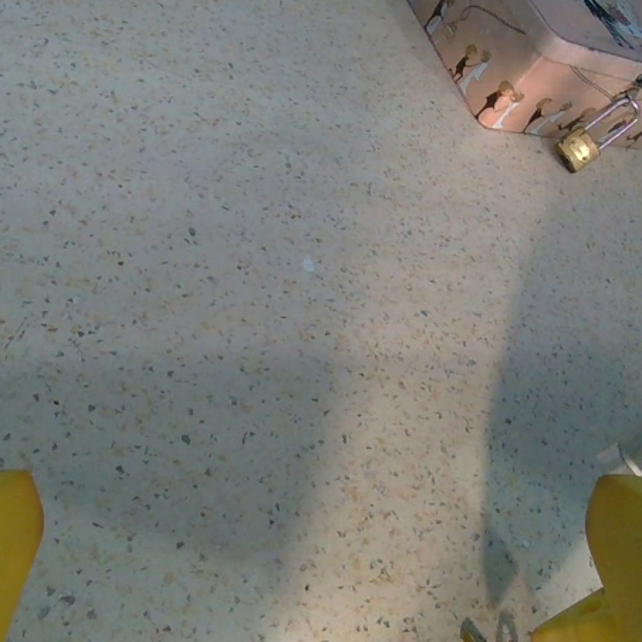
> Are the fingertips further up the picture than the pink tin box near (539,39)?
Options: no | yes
no
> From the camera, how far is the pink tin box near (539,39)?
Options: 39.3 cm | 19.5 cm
39.3 cm
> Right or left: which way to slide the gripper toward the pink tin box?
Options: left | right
right
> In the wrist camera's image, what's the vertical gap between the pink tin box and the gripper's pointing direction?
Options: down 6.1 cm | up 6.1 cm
up 6.1 cm
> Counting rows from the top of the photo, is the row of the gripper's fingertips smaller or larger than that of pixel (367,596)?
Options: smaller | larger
smaller
